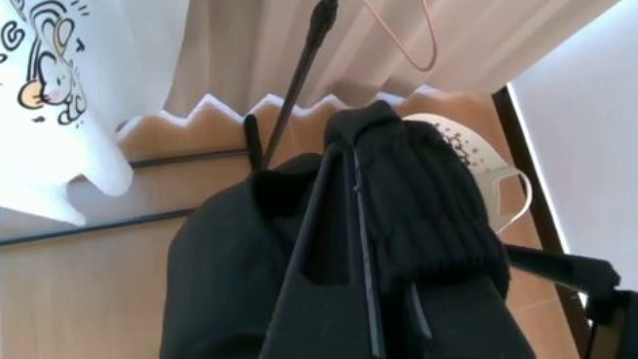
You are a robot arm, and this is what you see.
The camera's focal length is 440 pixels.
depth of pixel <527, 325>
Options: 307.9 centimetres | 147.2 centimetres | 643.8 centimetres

147.2 centimetres

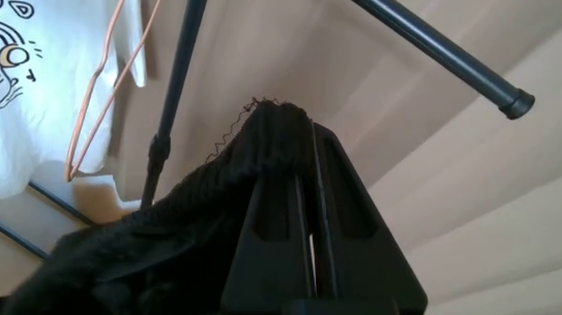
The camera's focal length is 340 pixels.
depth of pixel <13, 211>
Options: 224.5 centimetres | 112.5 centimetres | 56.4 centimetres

112.5 centimetres

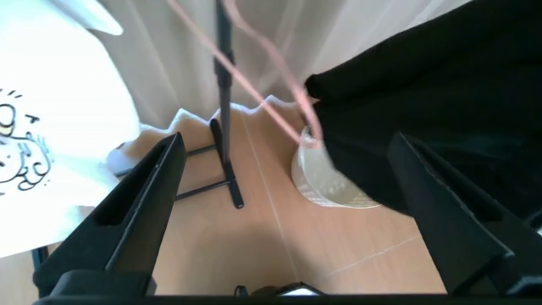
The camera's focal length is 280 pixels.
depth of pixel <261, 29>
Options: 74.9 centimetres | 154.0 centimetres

74.9 centimetres

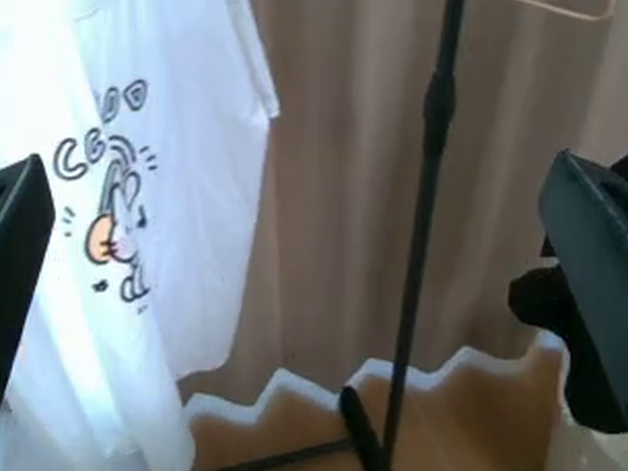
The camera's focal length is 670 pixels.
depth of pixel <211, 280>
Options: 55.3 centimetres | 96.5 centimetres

96.5 centimetres

